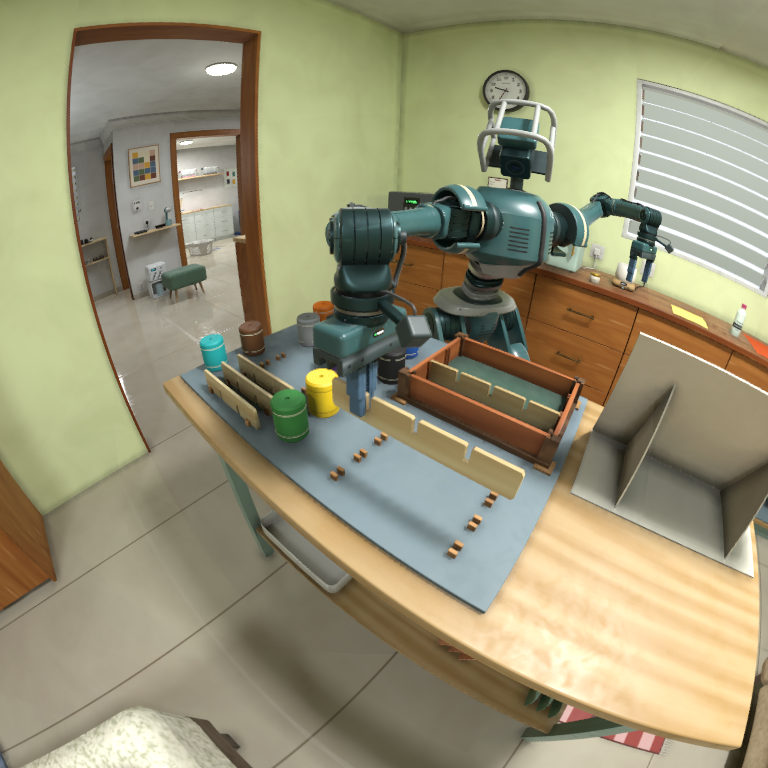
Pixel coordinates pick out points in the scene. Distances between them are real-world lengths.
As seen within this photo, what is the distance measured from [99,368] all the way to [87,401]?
173mm

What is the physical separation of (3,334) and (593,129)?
9.948 feet

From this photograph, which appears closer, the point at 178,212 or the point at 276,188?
the point at 276,188

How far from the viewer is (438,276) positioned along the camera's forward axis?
191.5cm

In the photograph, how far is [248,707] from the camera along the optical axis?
0.66 meters

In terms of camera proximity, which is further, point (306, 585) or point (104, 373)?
point (104, 373)

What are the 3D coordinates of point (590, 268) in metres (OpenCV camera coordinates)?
(1.201, -0.672, 1.676)

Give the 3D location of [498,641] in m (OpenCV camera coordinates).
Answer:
(0.126, 0.284, 0.291)

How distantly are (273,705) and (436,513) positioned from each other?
0.93 meters

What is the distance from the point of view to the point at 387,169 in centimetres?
215.3

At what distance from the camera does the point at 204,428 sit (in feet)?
1.88

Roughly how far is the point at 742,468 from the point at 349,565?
66.6cm

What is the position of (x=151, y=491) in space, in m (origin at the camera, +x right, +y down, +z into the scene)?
(-1.112, 0.514, 1.330)

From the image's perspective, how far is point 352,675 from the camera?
795 mm

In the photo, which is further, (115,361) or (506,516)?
(115,361)

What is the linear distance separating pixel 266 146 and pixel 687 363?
1.91m

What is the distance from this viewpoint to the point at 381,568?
0.38 metres

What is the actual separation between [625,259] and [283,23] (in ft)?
7.63

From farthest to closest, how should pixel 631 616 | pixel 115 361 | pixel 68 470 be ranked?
1. pixel 115 361
2. pixel 68 470
3. pixel 631 616

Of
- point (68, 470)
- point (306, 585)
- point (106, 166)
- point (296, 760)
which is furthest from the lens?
point (106, 166)

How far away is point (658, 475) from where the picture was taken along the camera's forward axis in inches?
18.89

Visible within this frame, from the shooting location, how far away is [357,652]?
864 millimetres

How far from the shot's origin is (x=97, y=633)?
71.0 centimetres
